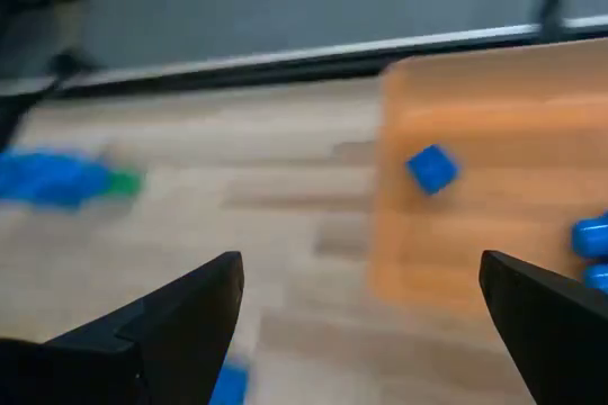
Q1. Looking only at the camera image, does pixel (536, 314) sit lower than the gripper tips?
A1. yes

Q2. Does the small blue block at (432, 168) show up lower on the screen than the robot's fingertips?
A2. no

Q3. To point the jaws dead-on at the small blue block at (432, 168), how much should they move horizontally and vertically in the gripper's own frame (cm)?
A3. right by 7.2 centimetres, then down by 2.3 centimetres

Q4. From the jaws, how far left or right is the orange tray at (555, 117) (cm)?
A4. right by 17.6 centimetres

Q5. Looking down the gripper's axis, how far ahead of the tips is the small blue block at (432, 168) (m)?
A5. 0.195 metres

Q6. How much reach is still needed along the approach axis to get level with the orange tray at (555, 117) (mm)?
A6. 214 millimetres

